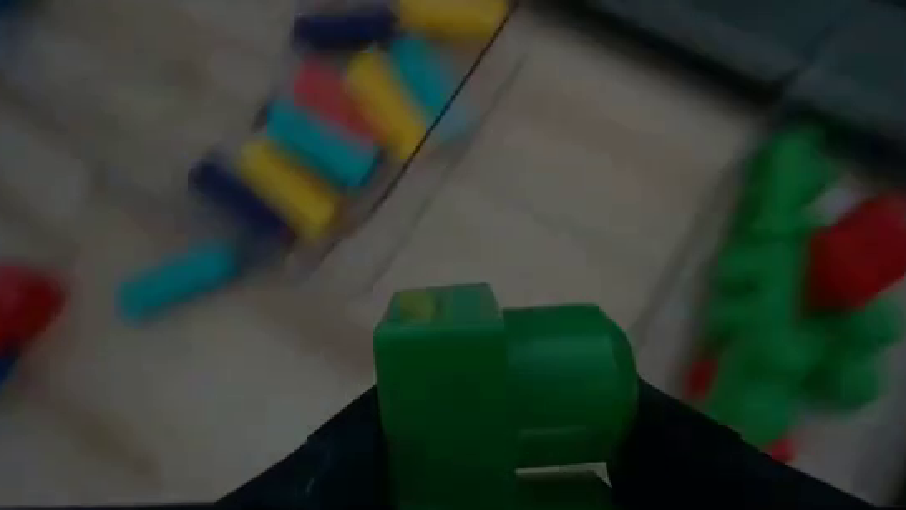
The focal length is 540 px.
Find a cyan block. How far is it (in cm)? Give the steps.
Position in the image: (344, 160)
Edge pixels: (308, 164), (329, 126)
Apparent size = sqrt((329 - 308)**2 + (164 - 126)**2) = 43 px
Physical size ~ 2.6 cm
Depth = focal length * physical size / apparent size = 540 * 2.6 / 43 = 32.7 cm
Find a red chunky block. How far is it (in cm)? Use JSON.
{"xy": [12, 304], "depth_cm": 32.4}
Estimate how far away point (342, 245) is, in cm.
34.5
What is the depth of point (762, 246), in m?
0.292
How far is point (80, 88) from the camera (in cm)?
38.1
